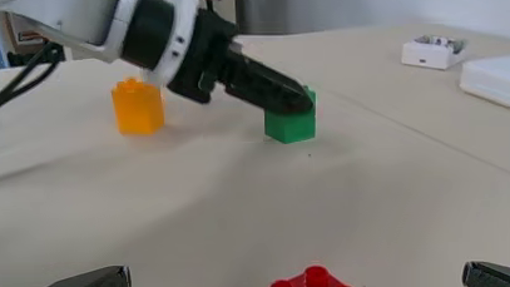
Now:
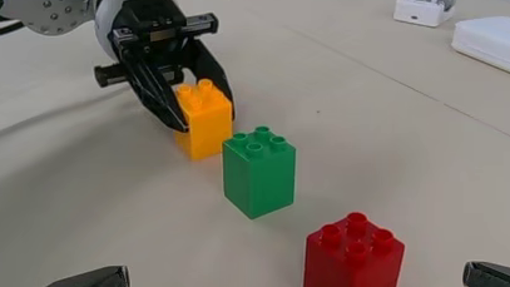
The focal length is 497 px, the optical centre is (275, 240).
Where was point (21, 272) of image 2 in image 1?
out of view
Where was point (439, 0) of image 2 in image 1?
[448, 43]
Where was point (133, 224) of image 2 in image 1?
hidden
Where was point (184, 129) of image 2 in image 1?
moved
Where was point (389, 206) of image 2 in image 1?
[375, 257]
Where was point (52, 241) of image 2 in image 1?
out of view
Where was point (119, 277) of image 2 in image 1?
on the gripper
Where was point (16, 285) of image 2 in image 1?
out of view
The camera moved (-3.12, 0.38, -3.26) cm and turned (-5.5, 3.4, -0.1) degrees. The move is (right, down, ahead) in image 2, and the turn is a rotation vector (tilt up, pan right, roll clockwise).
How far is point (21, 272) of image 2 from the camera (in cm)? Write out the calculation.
Same point in image 1: out of view, so can't triangulate
Depth ≈ 24.8 cm
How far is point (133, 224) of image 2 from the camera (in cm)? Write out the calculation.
Same point in image 1: hidden, so can't triangulate
Depth ≈ 28.1 cm
